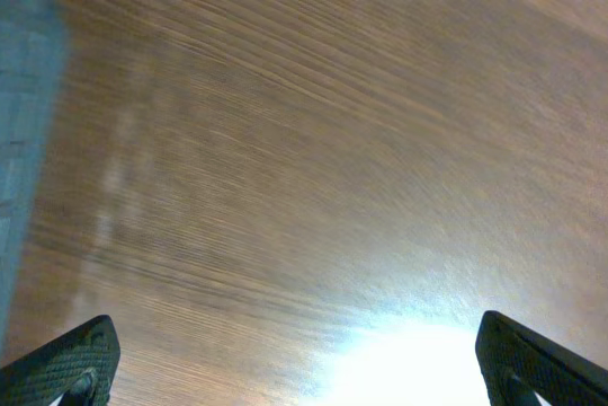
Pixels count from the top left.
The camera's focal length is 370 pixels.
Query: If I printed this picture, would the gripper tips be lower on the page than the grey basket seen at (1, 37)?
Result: Yes.
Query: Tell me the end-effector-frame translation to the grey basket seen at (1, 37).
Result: It's 0.132 metres to the left, 0.068 metres up and 0.105 metres forward.
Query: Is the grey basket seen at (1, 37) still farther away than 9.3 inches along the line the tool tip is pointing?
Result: No.
